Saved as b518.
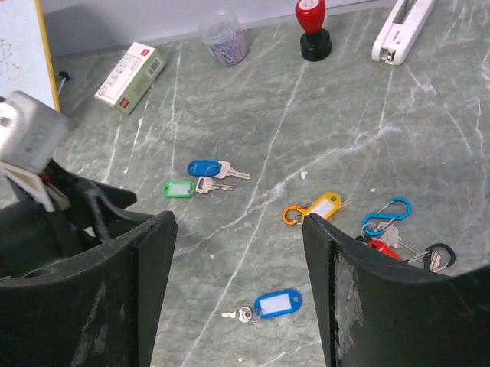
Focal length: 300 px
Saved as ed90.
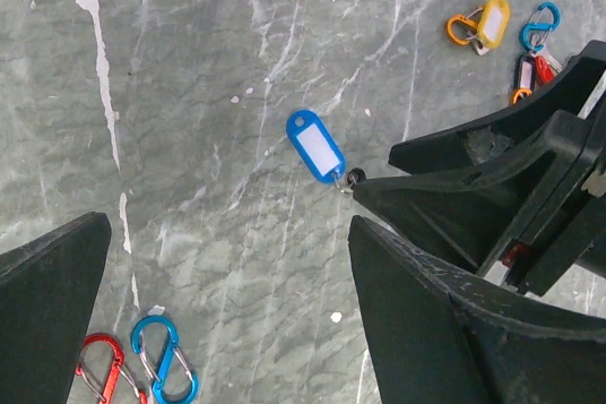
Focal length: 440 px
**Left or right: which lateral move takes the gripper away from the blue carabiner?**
right

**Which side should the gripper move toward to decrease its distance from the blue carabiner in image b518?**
right

